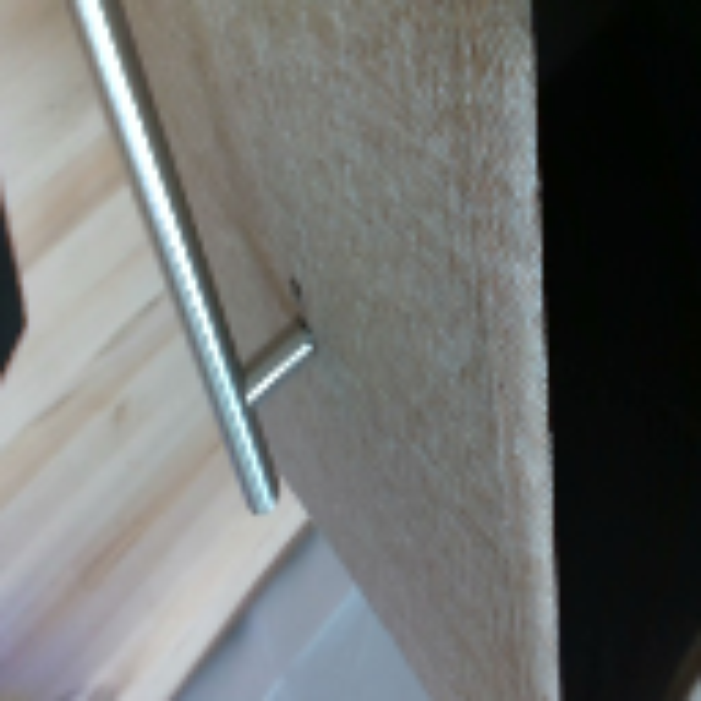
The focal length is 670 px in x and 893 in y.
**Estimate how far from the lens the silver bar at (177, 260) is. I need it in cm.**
17.9 cm.

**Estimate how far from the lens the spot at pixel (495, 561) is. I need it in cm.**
15.7 cm.

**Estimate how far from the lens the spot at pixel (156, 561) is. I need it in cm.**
59.8 cm.

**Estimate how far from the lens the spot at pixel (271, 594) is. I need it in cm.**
68.0 cm.

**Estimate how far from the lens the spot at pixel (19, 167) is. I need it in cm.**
43.9 cm.

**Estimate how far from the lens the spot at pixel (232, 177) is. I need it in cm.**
21.5 cm.

